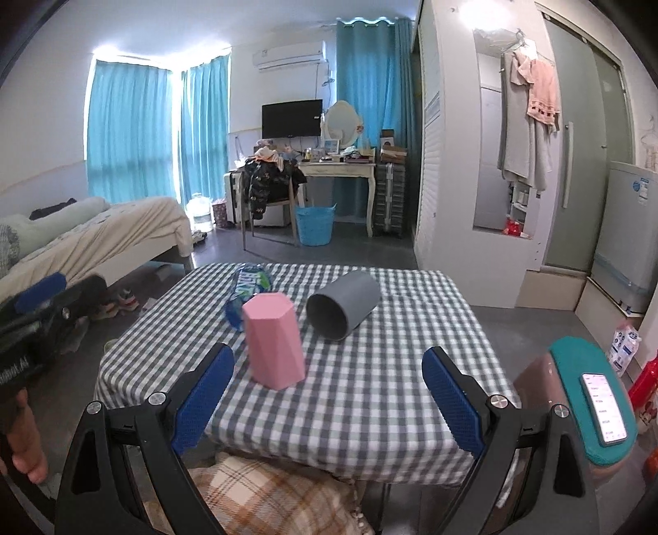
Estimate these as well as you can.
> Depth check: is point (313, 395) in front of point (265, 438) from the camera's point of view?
Nope.
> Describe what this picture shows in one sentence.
A gripper with blue pads faces a table with a checked cloth holding a pink cup, a grey cup lying on its side and a blue item, in a bedroom with a bed, a desk and curtains.
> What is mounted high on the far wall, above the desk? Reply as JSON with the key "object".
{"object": "air conditioner"}
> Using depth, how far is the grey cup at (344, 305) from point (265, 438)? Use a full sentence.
The segment joining the grey cup at (344, 305) and point (265, 438) has a length of 17.9 centimetres.
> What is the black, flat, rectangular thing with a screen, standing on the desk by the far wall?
A monitor or TV
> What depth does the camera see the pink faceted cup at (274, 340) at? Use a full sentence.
The camera sees the pink faceted cup at (274, 340) at a depth of 23.6 centimetres.
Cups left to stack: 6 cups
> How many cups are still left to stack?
6 cups
